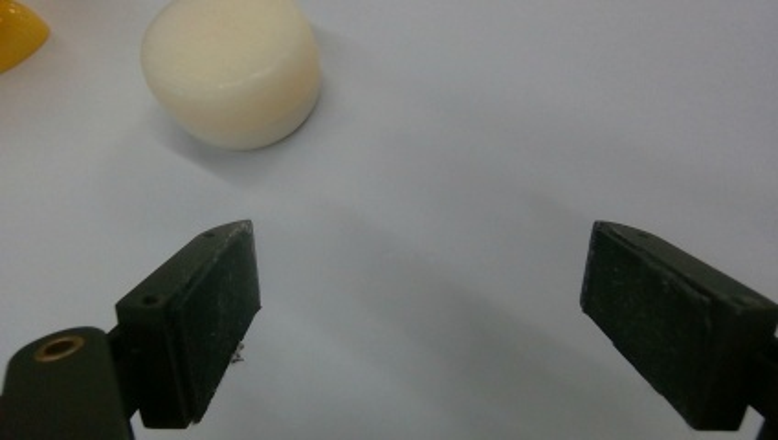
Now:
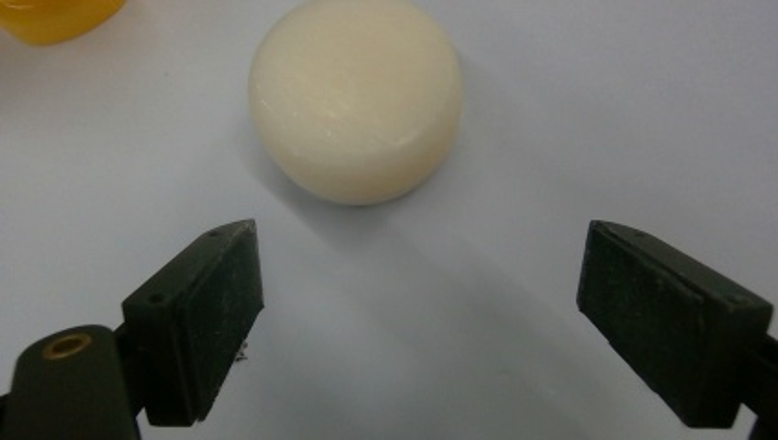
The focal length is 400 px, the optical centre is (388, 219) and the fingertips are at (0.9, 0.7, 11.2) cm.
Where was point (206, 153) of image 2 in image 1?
[125, 138]
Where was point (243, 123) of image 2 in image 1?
[153, 111]
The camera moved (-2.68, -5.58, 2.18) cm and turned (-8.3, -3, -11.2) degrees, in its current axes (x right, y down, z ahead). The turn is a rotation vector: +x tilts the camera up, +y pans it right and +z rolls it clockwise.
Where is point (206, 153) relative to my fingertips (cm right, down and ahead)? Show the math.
Same point in image 1: (125, 138)
Lens distortion: small
With the camera's turn undone = (125, 138) rotated by (8.3, 3, 11.2) degrees = (168, 30)
Parallax in y = 30 − 153 = -123 px
Pixels from centre = 30 − 219 = -189 px
Depth = (focal length × move down − pixels from centre × move ahead) / parallax = (400 × (-5.58) − (-189) × 2.18) / (-123) = (-2232 − (-412.02)) / (-123) = -1819.98 / (-123) = 14.8 cm
Right of the camera = (x − centre x) × depth / focal length = (206 − 388) × 14.8 / 400 = -6.7 cm
Down from the camera = (y − centre y) × depth / focal length = (153 − 219) × 14.8 / 400 = -2.4 cm
From the fingertips = (right, down, depth) − fingertips = (-6.7, -2.4, 14.8) − (0.9, 0.7, 11.2) = (-7.6, -3.1, 3.6) cm
Between the fingers? no
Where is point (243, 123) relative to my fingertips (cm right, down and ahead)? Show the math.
Same point in image 1: (153, 111)
Lens distortion: small
With the camera's turn undone = (153, 111) rotated by (8.3, 3, 11.2) degrees = (199, 6)
Parallax in y = 6 − 123 = -117 px
Pixels from centre = 6 − 219 = -213 px
Depth = (focal length × move down − pixels from centre × move ahead) / parallax = (400 × (-5.58) − (-213) × 2.18) / (-117) = (-2232 − (-464.34)) / (-117) = -1767.66 / (-117) = 15.1 cm
Right of the camera = (x − centre x) × depth / focal length = (243 − 388) × 15.1 / 400 = -5.5 cm
Down from the camera = (y − centre y) × depth / focal length = (123 − 219) × 15.1 / 400 = -3.6 cm
From the fingertips = (right, down, depth) − fingertips = (-5.5, -3.6, 15.1) − (0.9, 0.7, 11.2) = (-6.4, -4.3, 3.9) cm
Between the fingers? no
